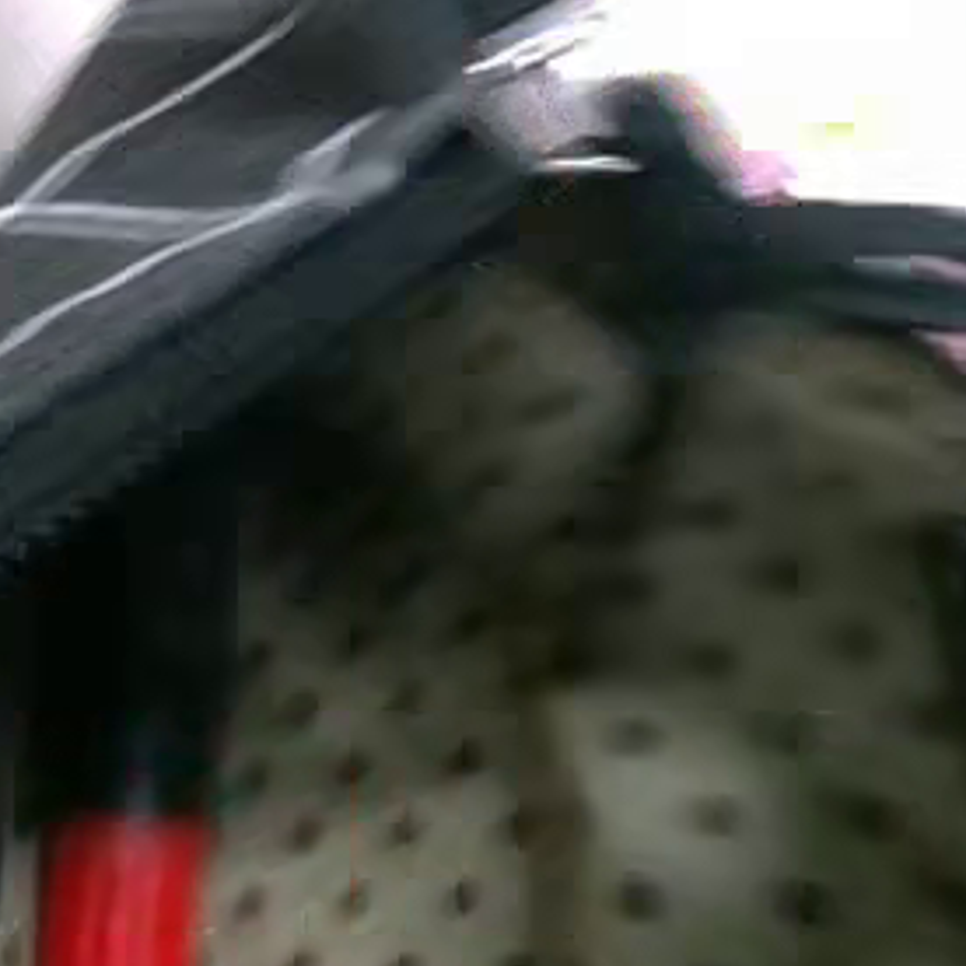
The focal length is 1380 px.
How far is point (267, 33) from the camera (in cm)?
8.5
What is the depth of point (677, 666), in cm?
9.5
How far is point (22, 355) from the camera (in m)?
0.064
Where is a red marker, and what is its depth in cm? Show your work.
Pixel: (134, 638)
Endpoints: (40, 802), (208, 817)
Span in the image = sqrt((208 - 40)^2 + (817 - 802)^2) = 169 px
True span: about 1.2 cm
Depth = focal length * true span / span in the image = 1380 * 1.2 / 169 = 9.8 cm
